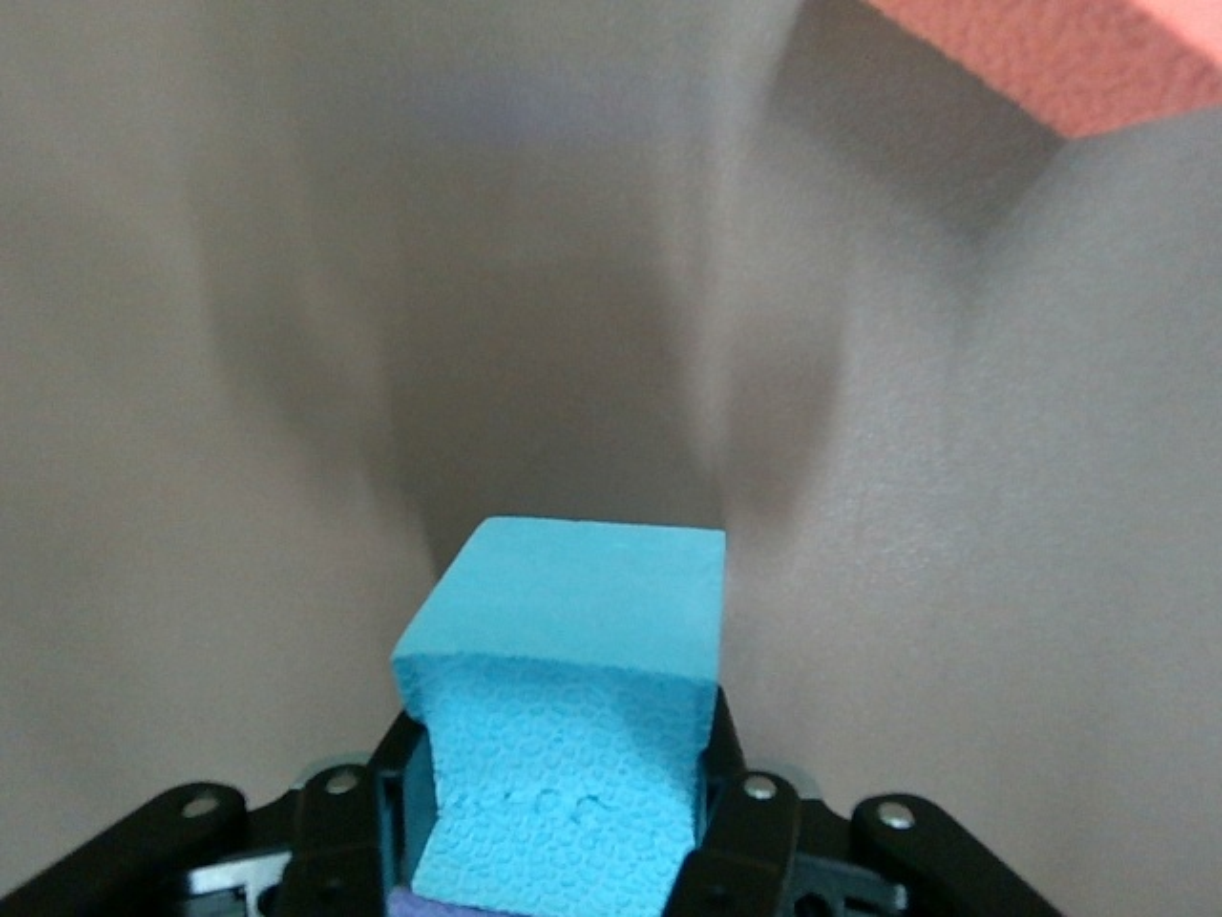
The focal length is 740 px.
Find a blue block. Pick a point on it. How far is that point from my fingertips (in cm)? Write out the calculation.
Where the fingertips would meet: at (570, 746), depth ≈ 16.4 cm
Blue block: at (554, 663), depth ≈ 12.4 cm
Forward = object depth - fingertip depth = 12.4 - 16.4 = -4.0 cm
Right of the fingertips ≈ 0.0 cm
Down from the fingertips ≈ -2.9 cm
Straight-line distance = sqrt(forward^2 + right^2 + down^2) = sqrt((-4.0)^2 + 0.0^2 + (-2.9)^2) = 4.9 cm
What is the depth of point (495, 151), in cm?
15.7
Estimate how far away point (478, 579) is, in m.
0.150
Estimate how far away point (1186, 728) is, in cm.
17.3
